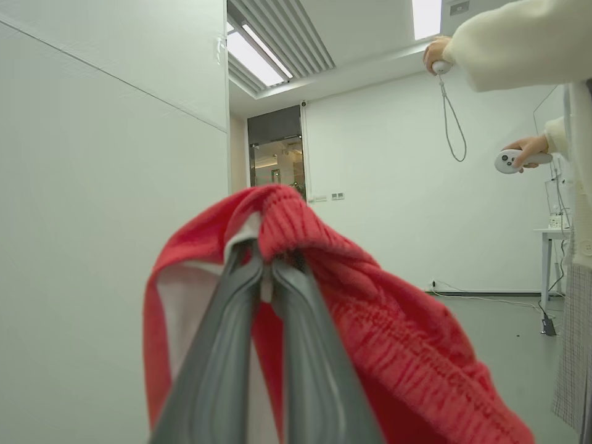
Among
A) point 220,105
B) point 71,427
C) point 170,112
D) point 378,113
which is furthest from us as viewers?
point 378,113

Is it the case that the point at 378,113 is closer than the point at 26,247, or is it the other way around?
the point at 26,247

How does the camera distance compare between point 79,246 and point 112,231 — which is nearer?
point 79,246

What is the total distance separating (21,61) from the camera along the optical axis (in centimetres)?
57.0

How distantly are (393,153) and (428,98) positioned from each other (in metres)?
0.65

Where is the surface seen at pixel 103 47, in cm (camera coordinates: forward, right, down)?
(75.6, -53.6, -49.3)

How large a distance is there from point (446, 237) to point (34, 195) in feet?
11.04

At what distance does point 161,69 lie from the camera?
3.077ft

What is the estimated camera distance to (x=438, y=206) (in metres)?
3.23

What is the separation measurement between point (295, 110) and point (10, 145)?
11.775 ft

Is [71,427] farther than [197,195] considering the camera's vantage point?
No

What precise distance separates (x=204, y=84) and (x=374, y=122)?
2.72 meters

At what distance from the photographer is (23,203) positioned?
1.670ft

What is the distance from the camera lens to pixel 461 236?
317.4 cm

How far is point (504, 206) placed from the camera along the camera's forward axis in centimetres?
303.6

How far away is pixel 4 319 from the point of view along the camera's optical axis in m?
0.49

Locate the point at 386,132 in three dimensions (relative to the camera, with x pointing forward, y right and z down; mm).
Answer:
(3414, 989, -991)

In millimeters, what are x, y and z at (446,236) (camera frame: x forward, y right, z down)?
(3221, 1494, 140)

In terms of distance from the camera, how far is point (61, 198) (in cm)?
58.6

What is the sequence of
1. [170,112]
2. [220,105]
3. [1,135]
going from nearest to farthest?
[1,135], [170,112], [220,105]

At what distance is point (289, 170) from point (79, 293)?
3.49 metres

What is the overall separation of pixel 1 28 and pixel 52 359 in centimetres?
72.4

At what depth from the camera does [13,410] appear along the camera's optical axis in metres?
0.49
